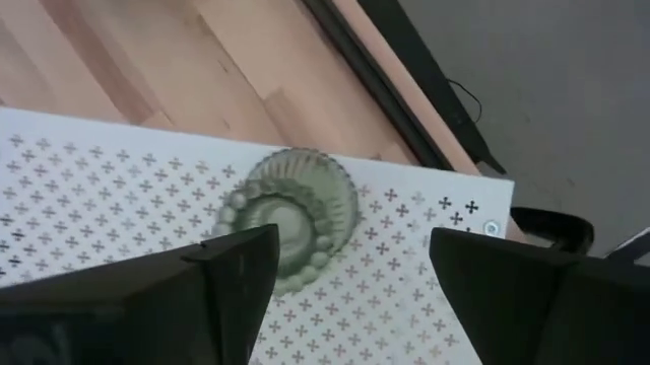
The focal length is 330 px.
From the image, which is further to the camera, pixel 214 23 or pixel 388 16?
pixel 388 16

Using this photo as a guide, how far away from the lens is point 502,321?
7.1cm

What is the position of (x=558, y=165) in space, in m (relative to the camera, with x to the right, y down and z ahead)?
(0.827, -0.067, 1.168)

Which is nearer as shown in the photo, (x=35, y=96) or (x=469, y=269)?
(x=469, y=269)

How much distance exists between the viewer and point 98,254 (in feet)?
0.643

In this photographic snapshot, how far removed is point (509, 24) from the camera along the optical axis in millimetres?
1168

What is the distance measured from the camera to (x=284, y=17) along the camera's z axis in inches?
13.62

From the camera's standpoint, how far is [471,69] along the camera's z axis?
116.9cm

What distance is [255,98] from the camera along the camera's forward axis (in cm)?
34.7

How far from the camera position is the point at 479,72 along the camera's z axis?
1169 mm

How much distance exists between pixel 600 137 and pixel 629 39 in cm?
36.6

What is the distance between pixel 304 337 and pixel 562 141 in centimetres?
131.9

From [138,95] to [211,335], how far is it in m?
0.362

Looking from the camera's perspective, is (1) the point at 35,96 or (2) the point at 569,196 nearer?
(1) the point at 35,96

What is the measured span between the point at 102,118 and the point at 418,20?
1.122 m

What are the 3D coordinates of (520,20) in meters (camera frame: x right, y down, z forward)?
(0.694, -0.586, 1.168)

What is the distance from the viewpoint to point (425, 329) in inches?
7.62

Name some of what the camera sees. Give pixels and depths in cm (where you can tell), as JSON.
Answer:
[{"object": "white box", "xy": [121, 193], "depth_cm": 19.5}, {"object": "greenish glass holder", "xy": [295, 219]}]
